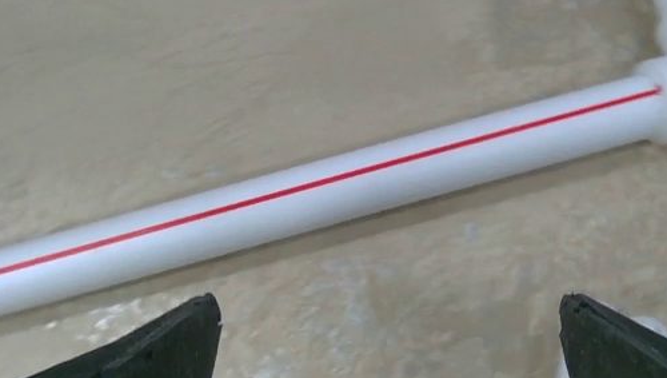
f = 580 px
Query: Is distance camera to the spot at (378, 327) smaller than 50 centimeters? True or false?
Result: true
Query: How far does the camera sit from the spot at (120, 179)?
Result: I'd say 25.7 centimeters.
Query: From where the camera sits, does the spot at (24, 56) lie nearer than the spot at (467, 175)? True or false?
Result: false
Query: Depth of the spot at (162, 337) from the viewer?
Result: Estimated at 12.0 centimeters.
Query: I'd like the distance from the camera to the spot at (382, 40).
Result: About 26.2 centimeters.
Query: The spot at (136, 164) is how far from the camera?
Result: Its depth is about 25.8 centimeters.
